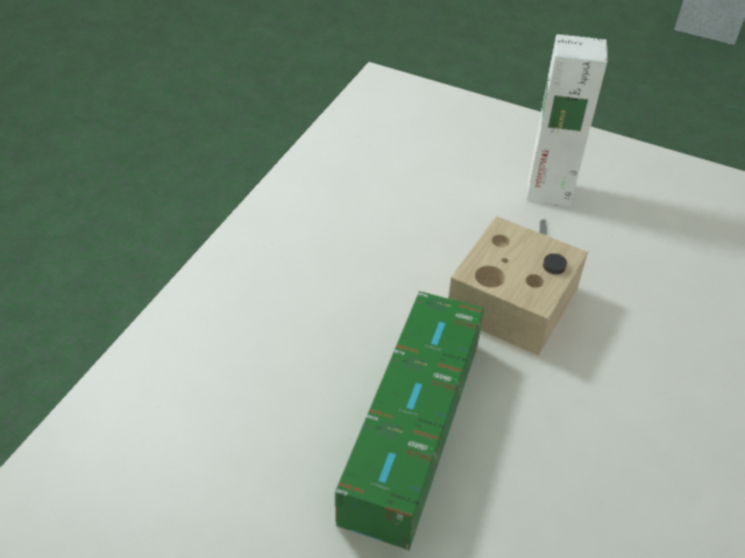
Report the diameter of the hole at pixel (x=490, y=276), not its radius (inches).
1.1
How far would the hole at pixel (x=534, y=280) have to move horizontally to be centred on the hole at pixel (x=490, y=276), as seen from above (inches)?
1.6
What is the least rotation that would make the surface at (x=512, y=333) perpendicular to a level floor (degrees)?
0
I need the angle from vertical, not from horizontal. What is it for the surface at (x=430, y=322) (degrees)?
90
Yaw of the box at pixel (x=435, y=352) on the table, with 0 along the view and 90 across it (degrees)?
18
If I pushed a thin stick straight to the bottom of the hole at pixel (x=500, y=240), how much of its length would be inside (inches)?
0.3
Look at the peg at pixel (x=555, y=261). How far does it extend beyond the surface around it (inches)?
0.3
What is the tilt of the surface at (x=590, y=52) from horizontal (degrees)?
1
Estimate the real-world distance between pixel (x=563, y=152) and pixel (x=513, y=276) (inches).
6.7
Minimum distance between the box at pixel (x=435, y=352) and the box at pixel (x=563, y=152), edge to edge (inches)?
8.4
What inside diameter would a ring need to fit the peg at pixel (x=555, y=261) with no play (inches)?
0.9
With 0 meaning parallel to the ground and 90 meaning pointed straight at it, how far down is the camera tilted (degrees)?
47
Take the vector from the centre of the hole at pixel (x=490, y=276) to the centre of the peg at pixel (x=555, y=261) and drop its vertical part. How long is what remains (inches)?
2.5
